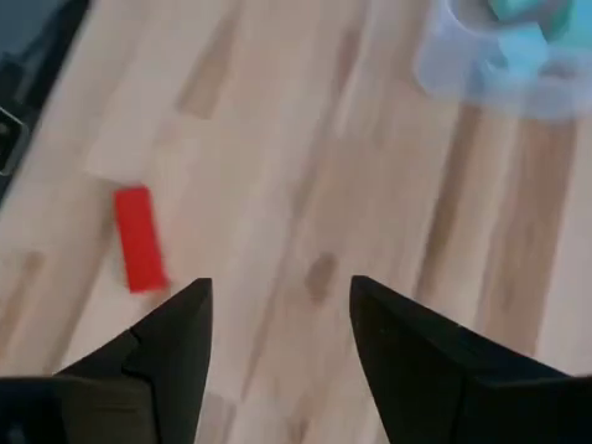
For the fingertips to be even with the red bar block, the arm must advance 161 millimeters.
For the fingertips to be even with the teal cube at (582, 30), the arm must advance 216 millimeters.
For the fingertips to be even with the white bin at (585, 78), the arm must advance 167 millimeters.
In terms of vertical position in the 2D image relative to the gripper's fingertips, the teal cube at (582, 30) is further up.
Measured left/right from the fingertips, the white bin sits 198 millimeters to the right.
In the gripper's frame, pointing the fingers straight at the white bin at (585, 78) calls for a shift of 198 millimeters to the right and 54 millimeters up.
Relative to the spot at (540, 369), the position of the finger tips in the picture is higher.
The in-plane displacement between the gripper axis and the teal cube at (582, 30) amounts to 225 millimeters to the right and 85 millimeters up.
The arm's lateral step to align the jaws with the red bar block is 84 millimeters to the left.
